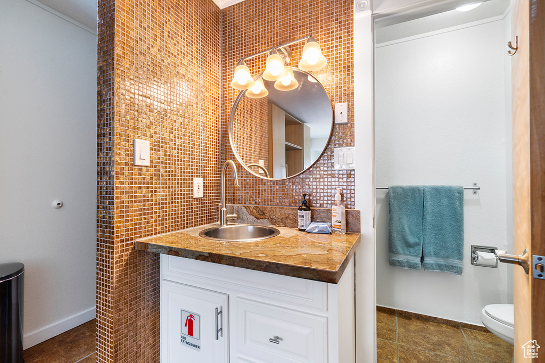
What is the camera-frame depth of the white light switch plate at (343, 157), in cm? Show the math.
Opposite edges: (344, 147), (344, 169)
True size across the line of sight ≈ 12.4 cm
Size in pixels = 169 - 147 = 22 px
Focal length ≈ 250 px
Depth = focal length × true size / size in pixels = 250 × 12.4 / 22 = 140.9 cm
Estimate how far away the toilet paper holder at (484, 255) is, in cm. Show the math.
Opposite edges: (470, 258), (497, 258)
True size across the line of sight ≈ 21.2 cm
Size in pixels = 497 - 470 = 27 px
Depth = focal length × true size / size in pixels = 250 × 21.2 / 27 = 196.3 cm
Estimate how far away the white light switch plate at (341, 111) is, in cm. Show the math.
Opposite edges: (341, 102), (341, 123)
True size across the line of sight ≈ 11.4 cm
Size in pixels = 123 - 102 = 21 px
Depth = focal length × true size / size in pixels = 250 × 11.4 / 21 = 135.7 cm
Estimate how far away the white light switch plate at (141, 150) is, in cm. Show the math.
Opposite edges: (141, 139), (141, 165)
True size across the line of sight ≈ 12.3 cm
Size in pixels = 165 - 139 = 26 px
Depth = focal length × true size / size in pixels = 250 × 12.3 / 26 = 118.3 cm
